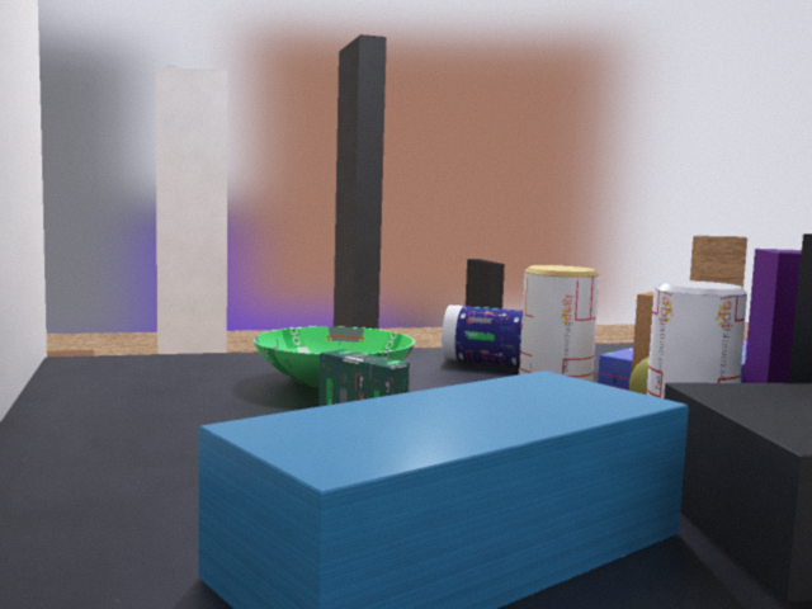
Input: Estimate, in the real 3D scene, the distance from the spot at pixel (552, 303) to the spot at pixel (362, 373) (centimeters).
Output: 17.8
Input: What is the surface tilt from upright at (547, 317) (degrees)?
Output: 0
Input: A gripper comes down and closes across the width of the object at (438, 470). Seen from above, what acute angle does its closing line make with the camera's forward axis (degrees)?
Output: 39
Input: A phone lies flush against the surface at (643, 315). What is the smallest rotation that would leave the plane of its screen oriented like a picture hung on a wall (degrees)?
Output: 0
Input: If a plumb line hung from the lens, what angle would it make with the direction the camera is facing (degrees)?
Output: 83
